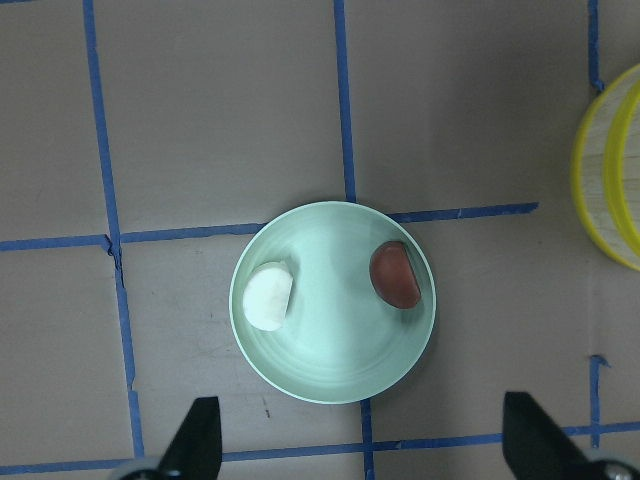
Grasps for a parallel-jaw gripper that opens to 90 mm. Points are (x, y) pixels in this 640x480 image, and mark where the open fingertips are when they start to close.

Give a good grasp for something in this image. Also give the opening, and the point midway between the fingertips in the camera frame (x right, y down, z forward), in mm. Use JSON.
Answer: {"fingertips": [[223, 312], [302, 304]], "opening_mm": 79, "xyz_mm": [-60, 67, 465]}

